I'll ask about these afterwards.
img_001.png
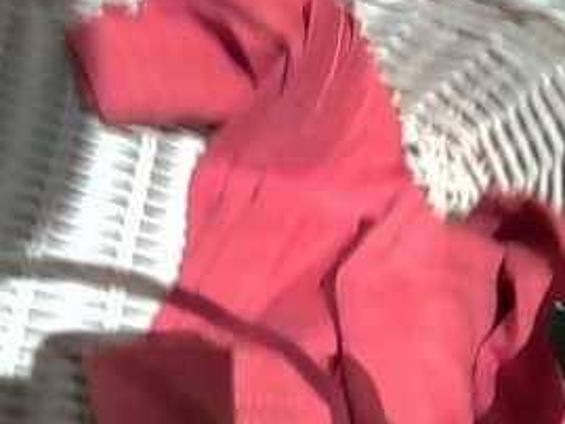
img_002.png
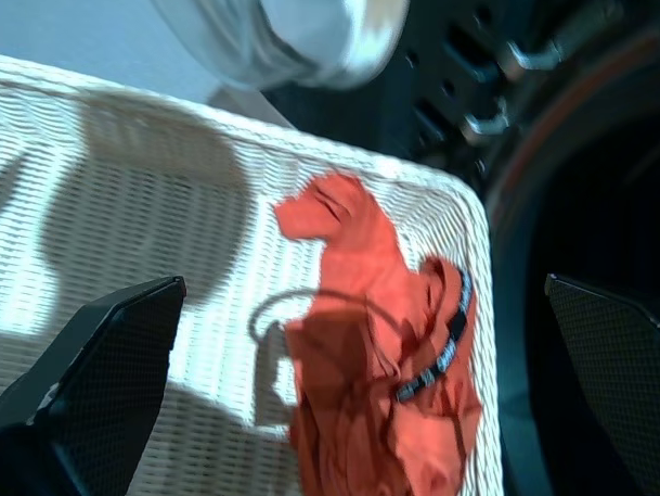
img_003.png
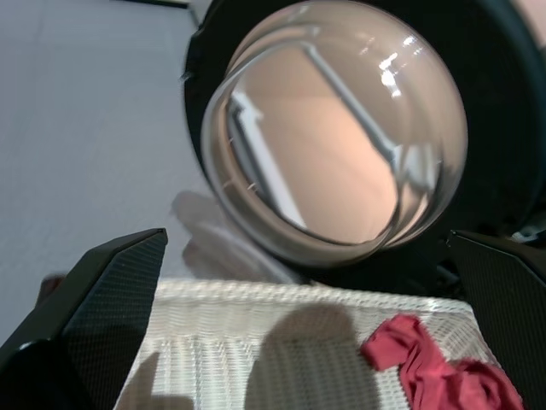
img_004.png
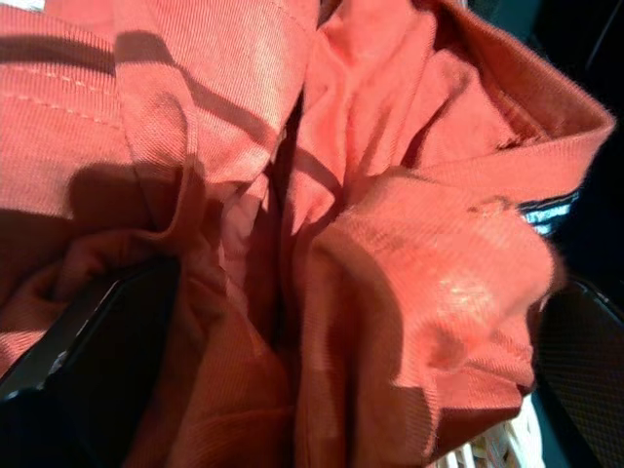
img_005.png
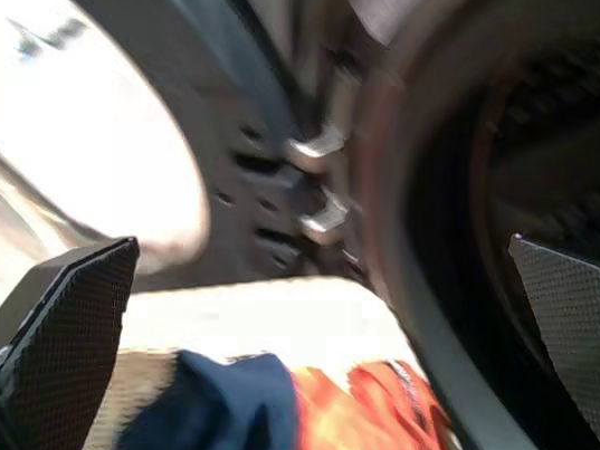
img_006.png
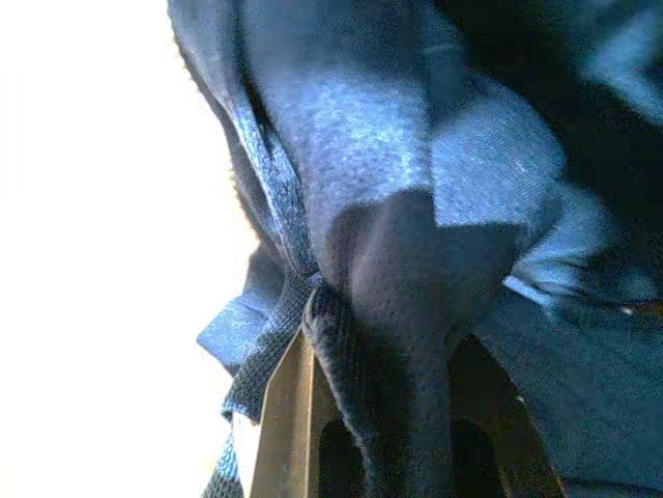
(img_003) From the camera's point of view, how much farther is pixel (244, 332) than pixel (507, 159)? About 0.049 m.
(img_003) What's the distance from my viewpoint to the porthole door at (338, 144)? About 0.360 m.
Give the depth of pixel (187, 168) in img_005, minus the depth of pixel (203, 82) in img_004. 0.195 m.
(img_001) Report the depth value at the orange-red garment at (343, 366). About 0.227 m.
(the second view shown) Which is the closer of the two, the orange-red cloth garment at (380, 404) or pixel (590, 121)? Pixel (590, 121).
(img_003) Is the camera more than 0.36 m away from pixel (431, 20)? No.
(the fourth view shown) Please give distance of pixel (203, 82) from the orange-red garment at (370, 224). About 0.054 m.
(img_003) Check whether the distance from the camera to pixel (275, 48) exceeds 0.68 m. No.
